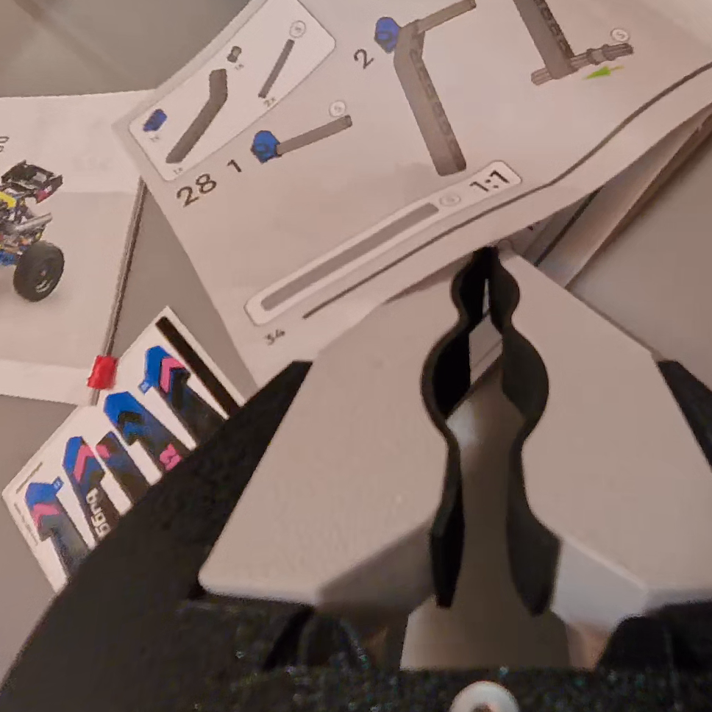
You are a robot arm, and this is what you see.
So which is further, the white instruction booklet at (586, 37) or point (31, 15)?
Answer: point (31, 15)
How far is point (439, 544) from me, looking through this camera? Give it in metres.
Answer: 0.072
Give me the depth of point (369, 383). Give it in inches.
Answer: 3.7
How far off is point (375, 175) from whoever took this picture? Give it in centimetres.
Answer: 16.2
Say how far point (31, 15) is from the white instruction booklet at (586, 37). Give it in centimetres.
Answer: 21.7
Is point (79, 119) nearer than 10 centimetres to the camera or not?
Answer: No
